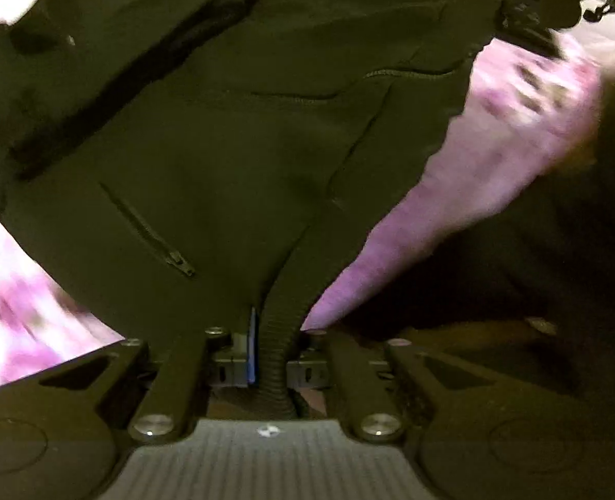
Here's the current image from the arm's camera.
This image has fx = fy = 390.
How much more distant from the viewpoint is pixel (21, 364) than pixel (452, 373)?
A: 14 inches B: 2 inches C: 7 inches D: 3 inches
C
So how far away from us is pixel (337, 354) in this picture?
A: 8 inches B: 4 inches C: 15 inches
B
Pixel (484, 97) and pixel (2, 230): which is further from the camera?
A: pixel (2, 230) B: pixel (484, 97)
B
